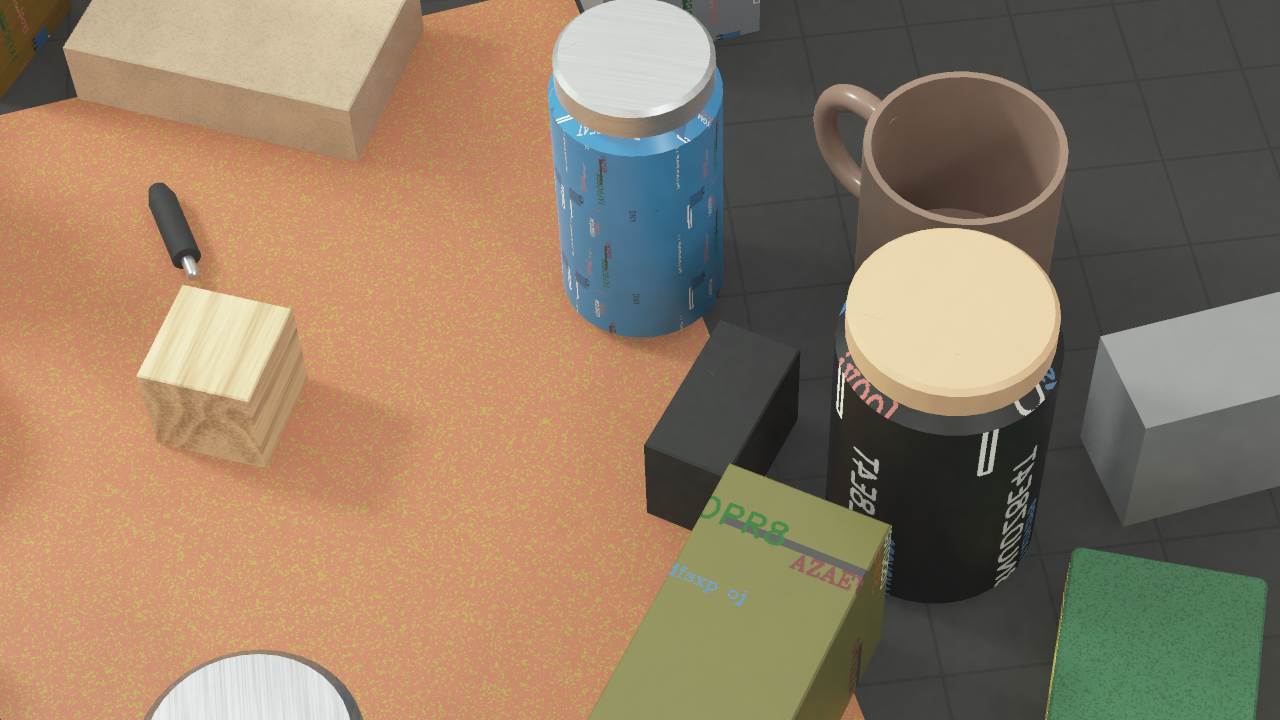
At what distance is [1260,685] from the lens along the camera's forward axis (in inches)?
36.16

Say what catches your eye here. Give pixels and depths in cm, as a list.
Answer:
- jar [638,166]: 92.8 cm
- plug [174,229]: 104.4 cm

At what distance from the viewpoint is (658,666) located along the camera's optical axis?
83.9 centimetres

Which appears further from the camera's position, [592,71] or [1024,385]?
[592,71]

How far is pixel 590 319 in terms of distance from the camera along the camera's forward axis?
1.015 metres

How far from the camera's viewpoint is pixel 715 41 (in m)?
1.118

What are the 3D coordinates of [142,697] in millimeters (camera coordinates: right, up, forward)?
(-183, -124, 927)

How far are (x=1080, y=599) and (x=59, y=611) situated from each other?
381 mm

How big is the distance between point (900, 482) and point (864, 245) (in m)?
0.147

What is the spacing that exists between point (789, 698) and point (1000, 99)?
284 millimetres

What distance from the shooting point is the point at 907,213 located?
0.950 m

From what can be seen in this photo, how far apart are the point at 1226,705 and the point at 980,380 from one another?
15.3cm

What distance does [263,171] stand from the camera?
1078 mm

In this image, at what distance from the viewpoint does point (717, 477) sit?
92.4cm

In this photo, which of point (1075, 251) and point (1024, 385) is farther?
point (1075, 251)

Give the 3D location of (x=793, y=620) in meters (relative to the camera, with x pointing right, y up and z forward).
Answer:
(0.052, -0.088, 0.848)

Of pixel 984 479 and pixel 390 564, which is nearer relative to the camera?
pixel 984 479

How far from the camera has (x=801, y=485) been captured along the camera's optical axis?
3.202ft
